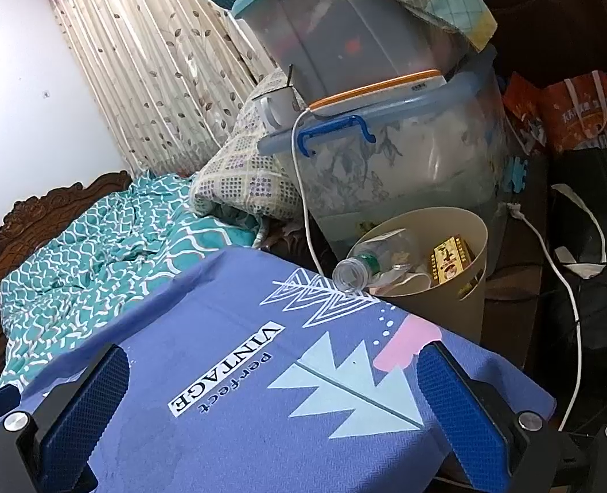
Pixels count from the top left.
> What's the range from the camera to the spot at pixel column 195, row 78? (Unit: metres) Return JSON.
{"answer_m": 1.57}
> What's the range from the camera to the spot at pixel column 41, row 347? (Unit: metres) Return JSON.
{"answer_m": 0.81}
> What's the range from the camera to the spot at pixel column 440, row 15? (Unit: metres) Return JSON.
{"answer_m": 0.42}
